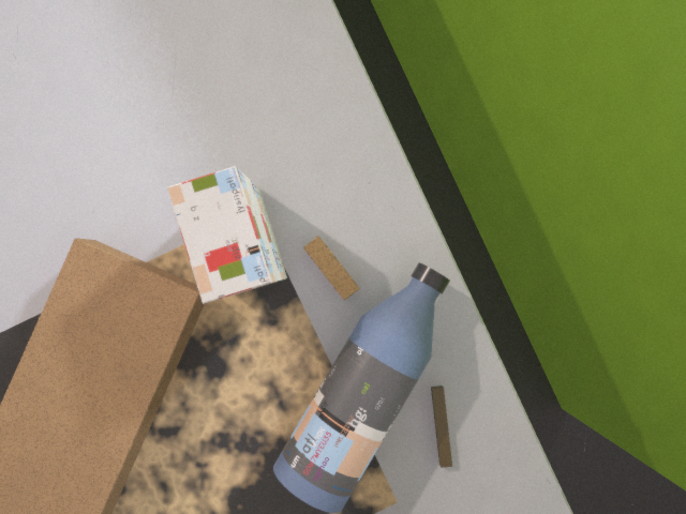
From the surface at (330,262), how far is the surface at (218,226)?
13.4 centimetres
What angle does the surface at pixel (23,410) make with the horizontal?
0°
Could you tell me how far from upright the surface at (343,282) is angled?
90°
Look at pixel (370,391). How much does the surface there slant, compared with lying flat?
1°
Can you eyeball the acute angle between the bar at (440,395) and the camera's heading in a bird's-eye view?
6°
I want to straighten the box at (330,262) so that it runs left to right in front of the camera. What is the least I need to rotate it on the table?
52°
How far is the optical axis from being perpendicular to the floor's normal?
89°
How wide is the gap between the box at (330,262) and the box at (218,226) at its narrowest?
2.2 centimetres
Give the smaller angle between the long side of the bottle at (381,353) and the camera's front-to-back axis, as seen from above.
30°
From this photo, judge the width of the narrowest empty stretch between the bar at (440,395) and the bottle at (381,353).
2.6 centimetres
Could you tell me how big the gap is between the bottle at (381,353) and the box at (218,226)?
7.1 centimetres
